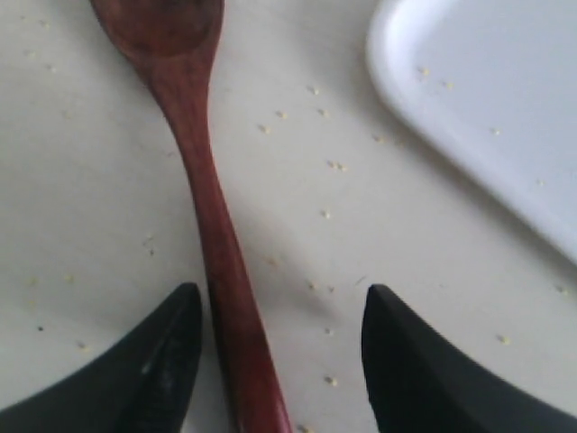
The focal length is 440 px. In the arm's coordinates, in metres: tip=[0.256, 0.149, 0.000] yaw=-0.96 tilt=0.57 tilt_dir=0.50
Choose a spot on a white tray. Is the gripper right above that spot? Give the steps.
White tray: at (475, 74)
Spot straight below the gripper: (280, 313)
Error right in the picture ≈ 0.067 m
Error up in the picture ≈ 0.083 m
Picture right, in the arm's axes = (cos(yaw), sin(yaw)) = (cos(-0.96), sin(-0.96)) = (0.574, -0.819)
Picture up, in the arm's axes = (-sin(yaw), cos(yaw)) = (0.819, 0.574)
Move = error right * picture right + error up * picture up = 0.067 * (0.574, -0.819) + 0.083 * (0.819, 0.574) = (0.106, -0.007) m
Goal = tip + move = (0.256, 0.149) + (0.106, -0.007) = (0.362, 0.142) m
Length of the move = sqrt(0.106^2 + (-0.007)^2) = 0.106 m
Lined up (within 0.02 m)? 0.106 >= 0.02, so no
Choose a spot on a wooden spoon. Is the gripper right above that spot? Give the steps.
Wooden spoon: at (167, 38)
Spot straight below the gripper: (280, 313)
Error right in the picture ≈ -0.039 m
Error up in the picture ≈ 0.084 m
Picture right, in the arm's axes = (cos(yaw), sin(yaw)) = (cos(-0.96), sin(-0.96)) = (0.574, -0.819)
Picture up, in the arm's axes = (-sin(yaw), cos(yaw)) = (0.819, 0.574)
Move = error right * picture right + error up * picture up = -0.039 * (0.574, -0.819) + 0.084 * (0.819, 0.574) = (0.046, 0.080) m
Goal = tip + move = (0.256, 0.149) + (0.046, 0.080) = (0.302, 0.229) m
Length of the move = sqrt(0.046^2 + 0.080^2) = 0.092 m
Lined up (within 0.02 m)? 0.092 >= 0.02, so no
